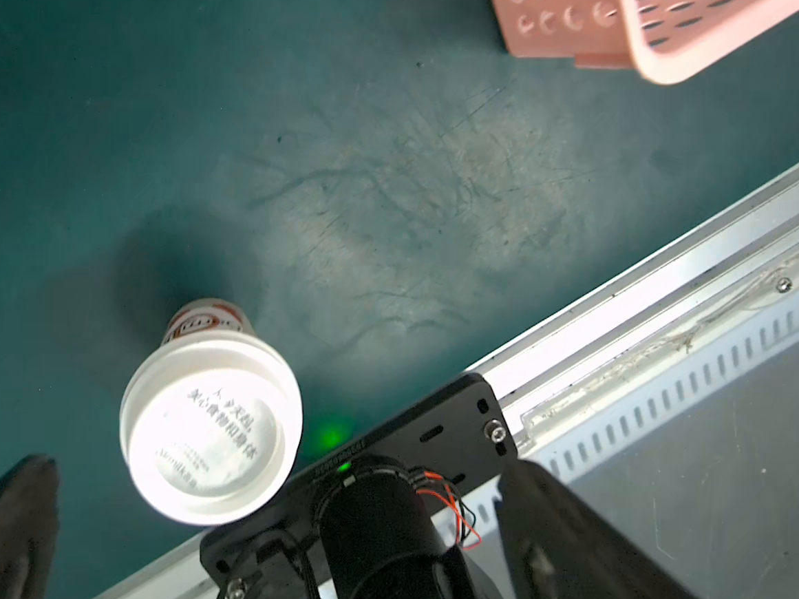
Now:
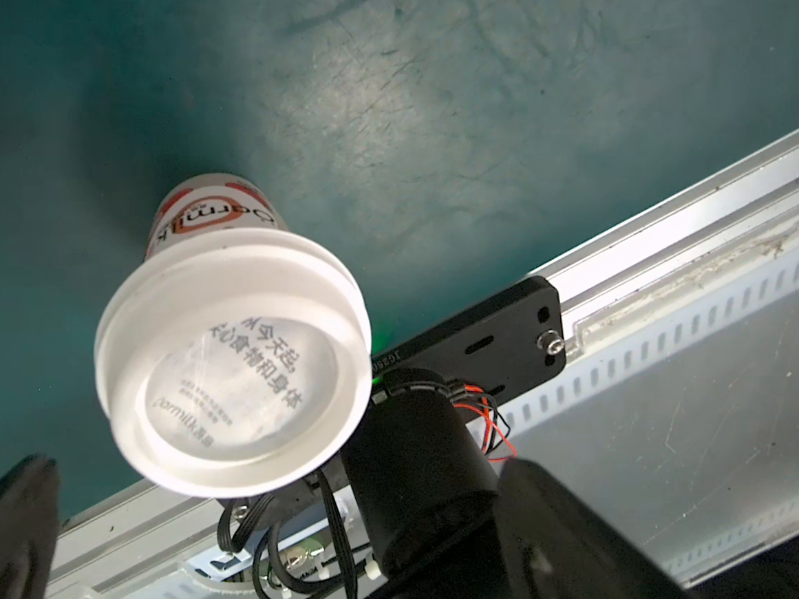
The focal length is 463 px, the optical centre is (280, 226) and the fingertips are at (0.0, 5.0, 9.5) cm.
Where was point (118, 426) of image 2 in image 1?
[134, 470]
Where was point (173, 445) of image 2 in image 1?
[171, 484]
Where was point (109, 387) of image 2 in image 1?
[124, 434]
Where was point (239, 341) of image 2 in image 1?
[212, 408]
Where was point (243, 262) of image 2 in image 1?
[208, 350]
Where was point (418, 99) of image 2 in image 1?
[348, 241]
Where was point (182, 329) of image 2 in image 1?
[170, 395]
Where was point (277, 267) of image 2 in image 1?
[223, 356]
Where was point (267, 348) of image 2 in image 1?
[231, 413]
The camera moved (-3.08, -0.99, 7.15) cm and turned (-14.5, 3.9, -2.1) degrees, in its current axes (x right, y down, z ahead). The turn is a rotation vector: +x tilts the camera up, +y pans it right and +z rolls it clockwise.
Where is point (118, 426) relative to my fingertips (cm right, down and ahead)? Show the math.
In image 1: (134, 470)
Lens distortion: small, but non-square pixels can throw off triangulation
Depth ≈ 9.9 cm
Right of the camera ≈ -3.5 cm
Down from the camera ≈ 4.0 cm
Offset = (right, down, depth) - fingertips = (-3.5, 4.0, 9.9) - (0.0, 5.0, 9.5) = (-3.5, -1.0, 0.4) cm
Between the fingers? maybe
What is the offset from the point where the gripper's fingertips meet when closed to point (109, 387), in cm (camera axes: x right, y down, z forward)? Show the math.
In image 1: (124, 434)
Lens distortion: small, but non-square pixels can throw off triangulation
Depth ≈ 9.7 cm
Right of the camera ≈ -3.6 cm
Down from the camera ≈ 3.2 cm
Offset = (right, down, depth) - fingertips = (-3.6, 3.2, 9.7) - (0.0, 5.0, 9.5) = (-3.6, -1.8, 0.2) cm
Between the fingers? maybe
